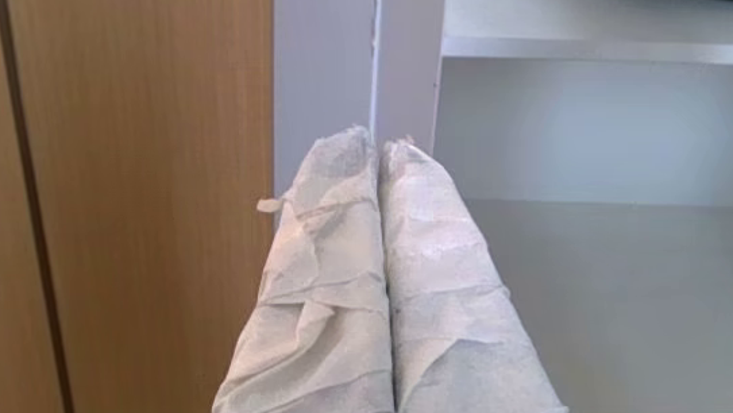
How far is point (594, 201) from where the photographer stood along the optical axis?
1.339 metres

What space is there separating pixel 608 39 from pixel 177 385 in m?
0.480

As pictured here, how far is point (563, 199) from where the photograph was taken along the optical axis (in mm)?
1332

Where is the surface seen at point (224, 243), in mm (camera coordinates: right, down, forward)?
(-112, 29, 680)

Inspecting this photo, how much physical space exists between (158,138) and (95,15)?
0.100 metres

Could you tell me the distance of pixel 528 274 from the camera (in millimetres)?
1188

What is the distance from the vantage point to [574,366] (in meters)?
1.053

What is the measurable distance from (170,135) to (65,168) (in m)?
0.088

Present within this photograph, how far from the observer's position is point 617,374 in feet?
3.457

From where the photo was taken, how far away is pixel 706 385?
3.450 feet

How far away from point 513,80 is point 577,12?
1.353 feet

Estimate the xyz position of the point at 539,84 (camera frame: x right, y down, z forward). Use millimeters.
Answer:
(239, -171, 1253)

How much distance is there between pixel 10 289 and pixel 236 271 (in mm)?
191

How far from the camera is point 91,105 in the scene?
2.049 ft

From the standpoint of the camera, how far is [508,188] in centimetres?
131.2

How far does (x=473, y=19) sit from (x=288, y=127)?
209 mm

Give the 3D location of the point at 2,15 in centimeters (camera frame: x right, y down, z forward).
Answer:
(-25.6, -13.4, 59.2)

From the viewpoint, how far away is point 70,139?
63.7cm
